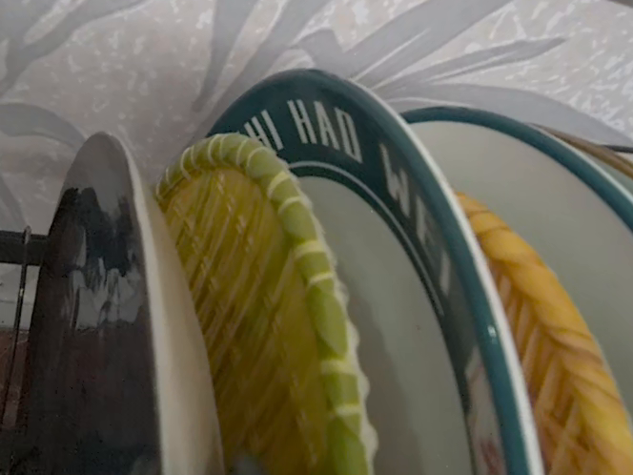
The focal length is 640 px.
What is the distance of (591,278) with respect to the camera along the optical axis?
159 millimetres

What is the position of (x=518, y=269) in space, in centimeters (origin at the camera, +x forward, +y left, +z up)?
(16.8, -4.6, -0.5)

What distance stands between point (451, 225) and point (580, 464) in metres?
0.062

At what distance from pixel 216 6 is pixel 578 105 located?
0.955ft

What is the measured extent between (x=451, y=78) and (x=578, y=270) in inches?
12.56

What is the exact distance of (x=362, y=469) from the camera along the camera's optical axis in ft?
0.371

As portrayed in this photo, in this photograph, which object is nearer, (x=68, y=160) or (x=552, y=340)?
(x=552, y=340)

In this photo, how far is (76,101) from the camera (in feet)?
1.275

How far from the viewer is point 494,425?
10.7 centimetres

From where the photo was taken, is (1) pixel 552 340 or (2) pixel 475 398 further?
(1) pixel 552 340

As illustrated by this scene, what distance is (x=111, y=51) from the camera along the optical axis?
36.8cm

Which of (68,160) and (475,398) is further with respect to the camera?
(68,160)

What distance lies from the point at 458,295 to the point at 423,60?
1.150 feet

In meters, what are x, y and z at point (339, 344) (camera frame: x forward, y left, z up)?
(0.120, -0.003, -0.017)

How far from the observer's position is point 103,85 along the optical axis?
15.13 inches

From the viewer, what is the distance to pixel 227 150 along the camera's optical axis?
16.6 cm

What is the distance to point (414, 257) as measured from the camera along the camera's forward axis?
0.412 ft
